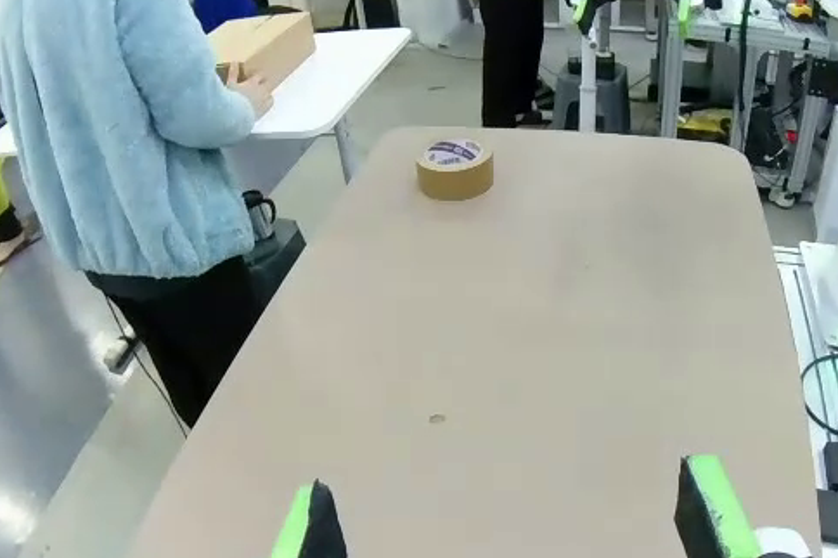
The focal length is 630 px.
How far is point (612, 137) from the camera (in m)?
0.96
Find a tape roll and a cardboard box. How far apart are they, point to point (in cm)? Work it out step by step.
Tape roll: pixel (456, 167), depth ≈ 85.0 cm
Cardboard box: pixel (264, 45), depth ≈ 122.0 cm
Gap in the image plane ≈ 55.3 cm
Depth gap = 122.0 - 85.0 = 37.0 cm
Distance = sqrt(gap in the image plane^2 + depth gap^2) = sqrt(55.3^2 + 37.0^2) = 66.5 cm
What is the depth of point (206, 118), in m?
0.76
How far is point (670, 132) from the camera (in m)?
2.31
